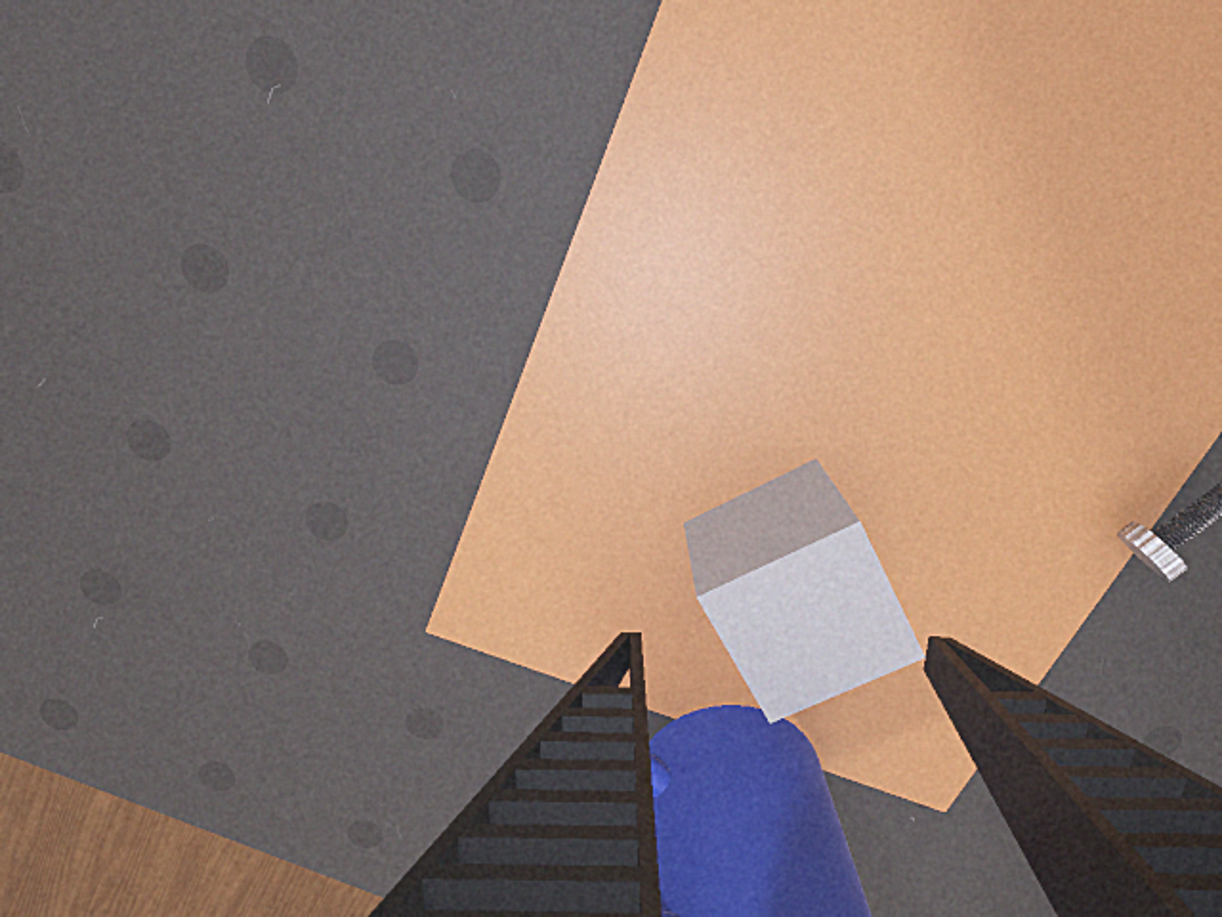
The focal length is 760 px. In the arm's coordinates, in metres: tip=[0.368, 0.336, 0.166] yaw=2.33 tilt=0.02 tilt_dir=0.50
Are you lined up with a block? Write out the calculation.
Block: at (797, 593)
Spot straight below the gripper: (708, 432)
Error right in the picture: about 0.020 m
Error up in the picture: about -0.028 m
Picture right, in the arm's axes = (cos(yaw), sin(yaw)) = (cos(2.33), sin(2.33)) = (-0.688, 0.725)
Picture up, in the arm's axes = (-sin(yaw), cos(yaw)) = (-0.725, -0.688)
Move = error right * picture right + error up * picture up = 0.020 * (-0.688, 0.725) + (-0.028) * (-0.725, -0.688) = (0.007, 0.034) m
Target = tip + move = (0.368, 0.336) + (0.007, 0.034) = (0.375, 0.370) m
Length of the move = sqrt(0.007^2 + 0.034^2) = 0.035 m
Lined up (within 0.02 m)? 0.035 >= 0.02, so no
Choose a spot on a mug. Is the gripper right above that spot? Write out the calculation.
Mug: at (747, 820)
Spot straight below the gripper: (708, 432)
Error right in the picture: about 0.011 m
Error up in the picture: about -0.100 m
Picture right, in the arm's axes = (cos(yaw), sin(yaw)) = (cos(2.33), sin(2.33)) = (-0.688, 0.725)
Picture up, in the arm's axes = (-sin(yaw), cos(yaw)) = (-0.725, -0.688)
Move = error right * picture right + error up * picture up = 0.011 * (-0.688, 0.725) + (-0.100) * (-0.725, -0.688) = (0.065, 0.077) m
Target = tip + move = (0.368, 0.336) + (0.065, 0.077) = (0.433, 0.413) m
Length of the move = sqrt(0.065^2 + 0.077^2) = 0.101 m
Lined up (within 0.02 m)? 0.101 >= 0.02, so no
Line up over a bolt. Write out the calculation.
Bolt: at (1173, 533)
Spot straight below the gripper: (708, 432)
Error right in the picture: about 0.139 m
Error up in the picture: about -0.026 m
Picture right, in the arm's axes = (cos(yaw), sin(yaw)) = (cos(2.33), sin(2.33)) = (-0.688, 0.725)
Picture up, in the arm's axes = (-sin(yaw), cos(yaw)) = (-0.725, -0.688)
Move = error right * picture right + error up * picture up = 0.139 * (-0.688, 0.725) + (-0.026) * (-0.725, -0.688) = (-0.077, 0.119) m
Target = tip + move = (0.368, 0.336) + (-0.077, 0.119) = (0.291, 0.455) m
Length of the move = sqrt((-0.077)^2 + 0.119^2) = 0.142 m
Lined up before the move (within 0.02 m)? 0.142 >= 0.02, so no
